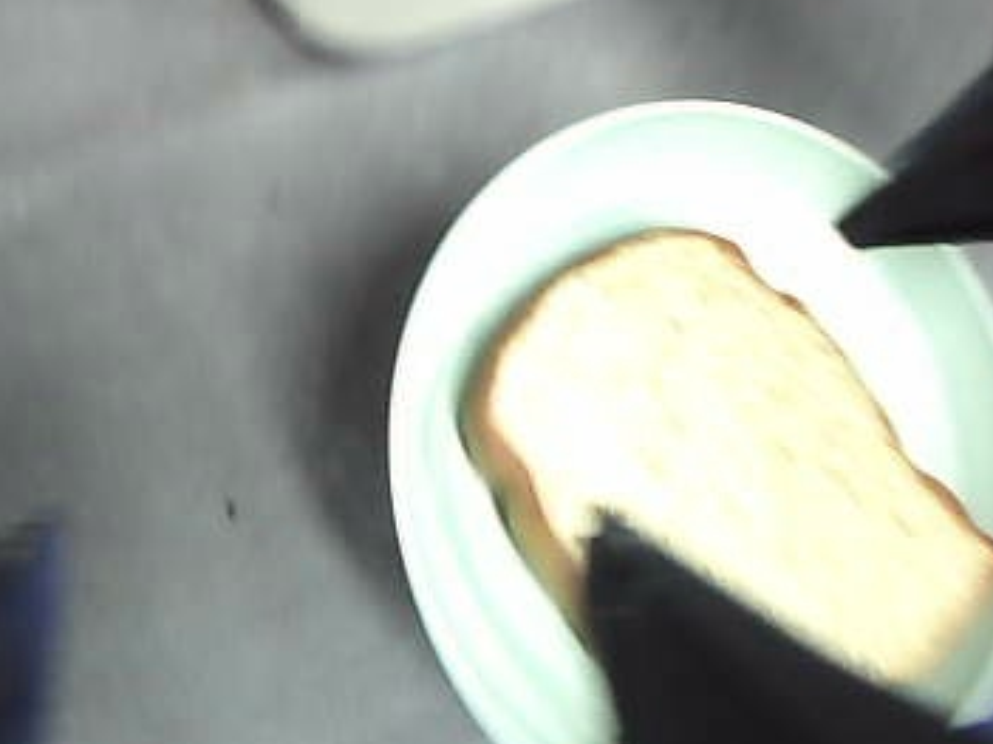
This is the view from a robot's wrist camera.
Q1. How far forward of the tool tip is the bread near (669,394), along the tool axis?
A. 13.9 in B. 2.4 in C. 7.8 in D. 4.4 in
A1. C

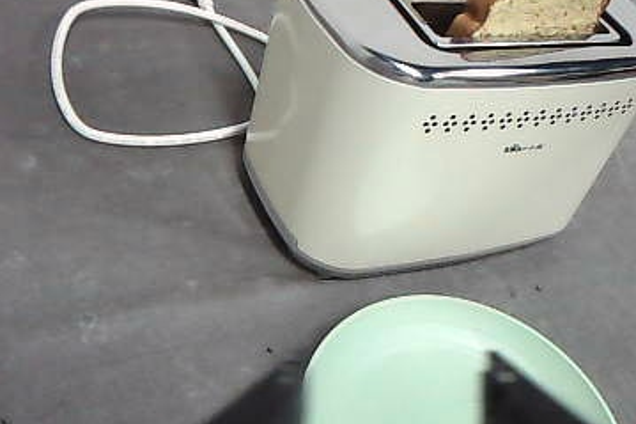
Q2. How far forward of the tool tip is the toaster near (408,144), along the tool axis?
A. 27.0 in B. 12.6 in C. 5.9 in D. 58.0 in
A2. B

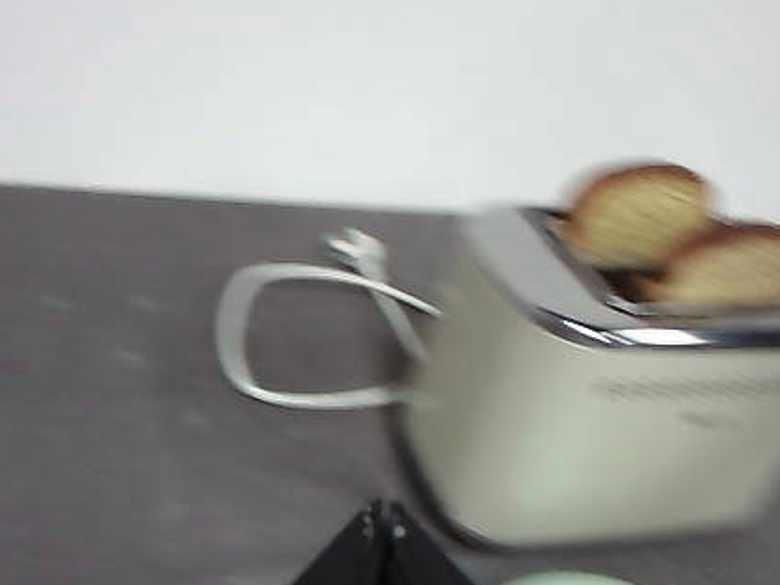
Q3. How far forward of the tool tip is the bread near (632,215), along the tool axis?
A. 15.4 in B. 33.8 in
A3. A

